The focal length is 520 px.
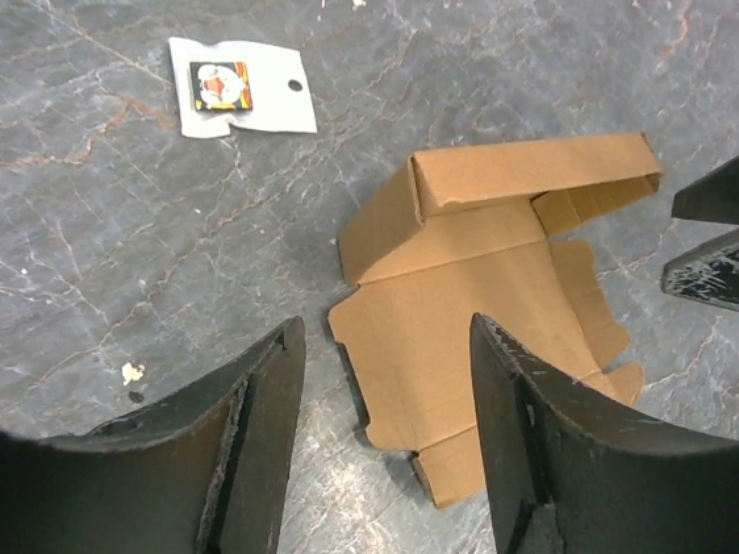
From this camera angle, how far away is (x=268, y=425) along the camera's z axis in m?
0.11

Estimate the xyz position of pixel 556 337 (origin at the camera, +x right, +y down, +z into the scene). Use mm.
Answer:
(103, 33, 280)

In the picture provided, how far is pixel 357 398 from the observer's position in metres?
0.23

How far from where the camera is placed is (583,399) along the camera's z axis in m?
0.09

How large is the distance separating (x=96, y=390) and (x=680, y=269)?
0.738 feet

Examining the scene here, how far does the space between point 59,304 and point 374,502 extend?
5.86 inches

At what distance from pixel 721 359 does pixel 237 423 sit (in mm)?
348

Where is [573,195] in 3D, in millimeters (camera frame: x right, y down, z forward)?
(110, -44, 272)

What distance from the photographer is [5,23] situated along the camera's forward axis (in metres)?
0.23

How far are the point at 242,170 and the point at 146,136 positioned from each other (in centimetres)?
4.4

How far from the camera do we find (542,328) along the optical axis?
279mm

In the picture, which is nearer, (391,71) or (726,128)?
(391,71)

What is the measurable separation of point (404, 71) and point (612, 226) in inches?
6.48

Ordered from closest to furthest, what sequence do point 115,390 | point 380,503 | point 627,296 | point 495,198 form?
point 495,198 → point 115,390 → point 380,503 → point 627,296

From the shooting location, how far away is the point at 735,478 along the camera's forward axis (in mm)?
40

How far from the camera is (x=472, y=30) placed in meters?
0.33

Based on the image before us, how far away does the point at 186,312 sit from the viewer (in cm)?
21.7

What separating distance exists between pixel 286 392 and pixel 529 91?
28.7 centimetres

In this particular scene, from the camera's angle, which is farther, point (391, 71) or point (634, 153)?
point (391, 71)

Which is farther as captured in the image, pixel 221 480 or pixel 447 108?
pixel 447 108

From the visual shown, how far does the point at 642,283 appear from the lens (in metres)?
0.32

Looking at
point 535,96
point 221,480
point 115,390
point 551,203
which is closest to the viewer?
point 221,480

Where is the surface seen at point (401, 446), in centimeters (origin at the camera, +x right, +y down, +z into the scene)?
(1.4, 7.5, 22.9)
